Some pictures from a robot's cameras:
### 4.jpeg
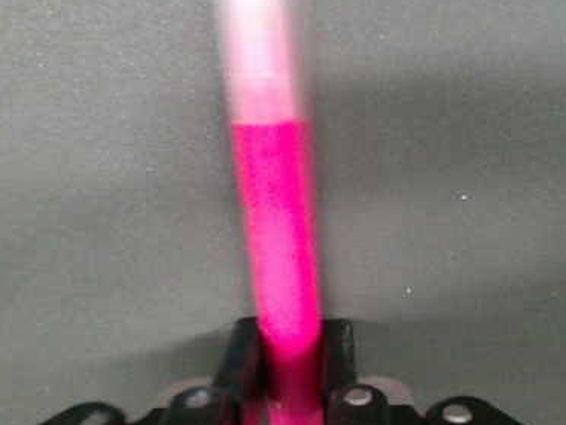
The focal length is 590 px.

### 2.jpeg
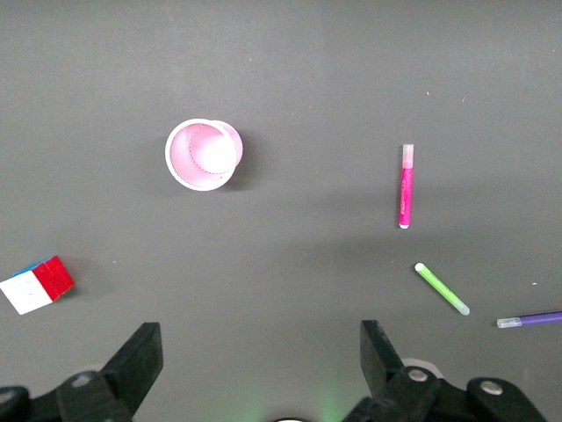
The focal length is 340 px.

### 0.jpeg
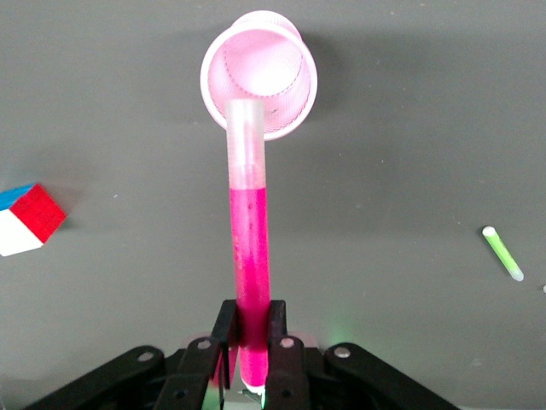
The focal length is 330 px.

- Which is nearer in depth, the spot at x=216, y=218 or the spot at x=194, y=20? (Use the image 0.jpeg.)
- The spot at x=194, y=20.
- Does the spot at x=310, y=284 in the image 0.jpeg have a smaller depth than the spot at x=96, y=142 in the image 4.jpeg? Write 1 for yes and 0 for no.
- 0
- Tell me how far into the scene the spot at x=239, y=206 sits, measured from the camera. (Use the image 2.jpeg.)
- ~21.5 inches.
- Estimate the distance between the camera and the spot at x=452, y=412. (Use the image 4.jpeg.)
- ~4.4 inches.
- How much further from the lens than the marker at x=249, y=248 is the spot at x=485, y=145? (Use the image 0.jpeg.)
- ~9.7 inches.
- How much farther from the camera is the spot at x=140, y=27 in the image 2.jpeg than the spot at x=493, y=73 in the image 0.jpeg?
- 5.3 inches.
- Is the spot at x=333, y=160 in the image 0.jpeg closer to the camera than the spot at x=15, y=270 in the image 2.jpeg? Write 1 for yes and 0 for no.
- 1
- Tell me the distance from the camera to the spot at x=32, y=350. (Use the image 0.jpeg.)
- ~26.3 inches.
